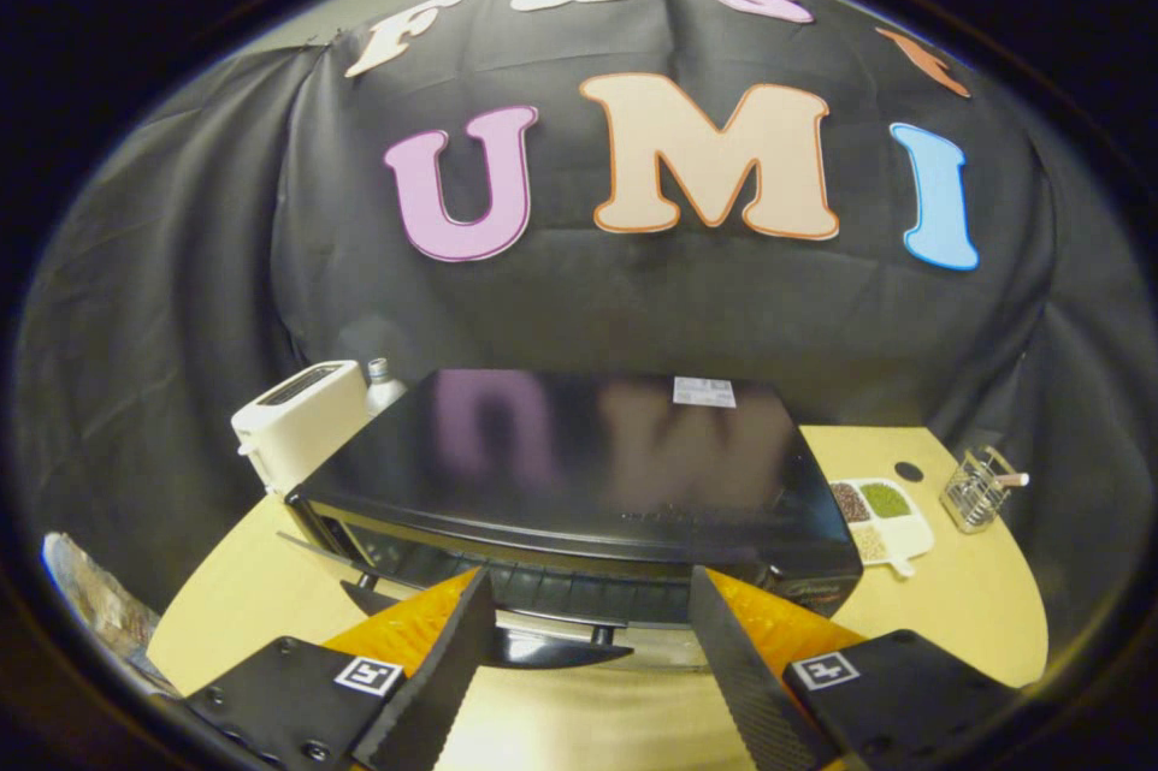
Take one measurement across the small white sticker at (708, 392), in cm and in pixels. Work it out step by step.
Real size ≈ 4.9 cm
Opposite edges: (673, 390), (734, 395)
Size in pixels = sqrt((734 - 673)^2 + (395 - 390)^2) = 61 px
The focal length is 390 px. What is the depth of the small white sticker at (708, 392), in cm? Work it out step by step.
Distance from the camera = focal length * real size / size in pixels = 390 * 4.9 / 61 = 31.3 cm
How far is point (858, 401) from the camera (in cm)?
59.3
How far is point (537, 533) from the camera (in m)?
0.174
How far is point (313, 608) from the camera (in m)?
0.296
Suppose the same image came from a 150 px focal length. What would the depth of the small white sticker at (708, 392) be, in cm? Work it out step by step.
Distance from the camera = focal length * real size / size in pixels = 150 * 4.9 / 61 = 12.0 cm
